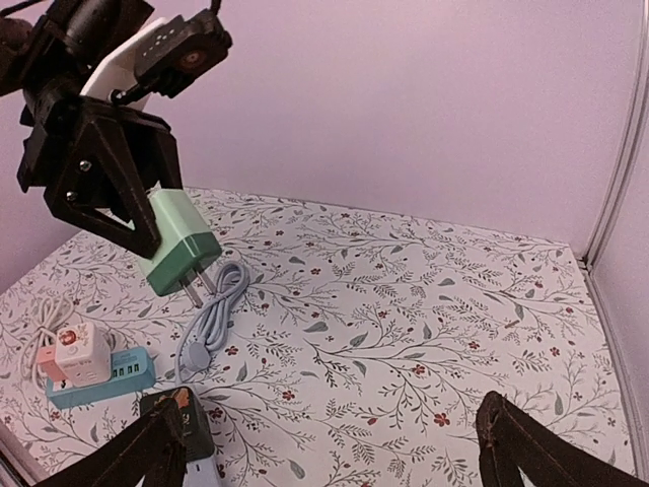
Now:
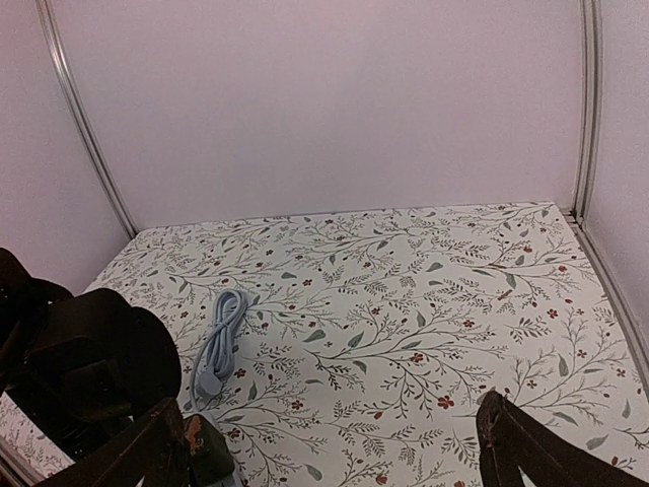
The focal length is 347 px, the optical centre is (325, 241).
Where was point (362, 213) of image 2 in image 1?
[380, 214]
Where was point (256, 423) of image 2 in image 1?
[241, 407]
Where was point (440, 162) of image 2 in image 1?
[469, 181]
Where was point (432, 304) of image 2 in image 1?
[440, 319]
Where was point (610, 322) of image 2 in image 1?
[608, 371]
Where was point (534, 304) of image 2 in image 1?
[539, 339]
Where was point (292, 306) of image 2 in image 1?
[296, 292]
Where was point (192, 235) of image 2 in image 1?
[200, 200]
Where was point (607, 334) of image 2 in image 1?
[604, 382]
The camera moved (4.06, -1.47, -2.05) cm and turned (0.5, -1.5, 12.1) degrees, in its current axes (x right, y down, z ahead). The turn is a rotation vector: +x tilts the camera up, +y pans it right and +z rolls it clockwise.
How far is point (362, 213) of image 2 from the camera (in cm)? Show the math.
Same point in image 1: (380, 214)
Lens distortion: small
Corrected for the turn = (380, 214) rotated by (-0.5, 1.5, -12.1) degrees = (383, 205)
Shift in x = 383 - 362 = 21 px
Pixels from centre = 383 - 325 = 58 px
Depth = (focal length × move right - pixels from centre × move ahead) / shift = (347 × 4.06 - 58 × (-2.05)) / 21 = (1408.82 - (-118.9)) / 21 = 1527.72 / 21 = 72.7 cm
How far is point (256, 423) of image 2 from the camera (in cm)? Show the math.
Same point in image 1: (241, 407)
Lens distortion: too large to triangulate
Estimated depth ≈ 38.4 cm
